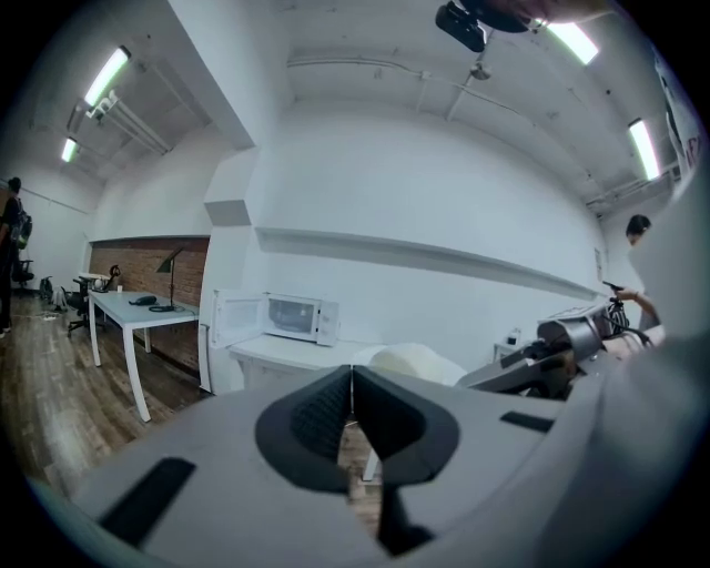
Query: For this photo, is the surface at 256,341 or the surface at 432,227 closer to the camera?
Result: The surface at 256,341.
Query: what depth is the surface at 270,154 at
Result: 112.0 cm.
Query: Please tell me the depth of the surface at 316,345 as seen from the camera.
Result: 89.1 cm.
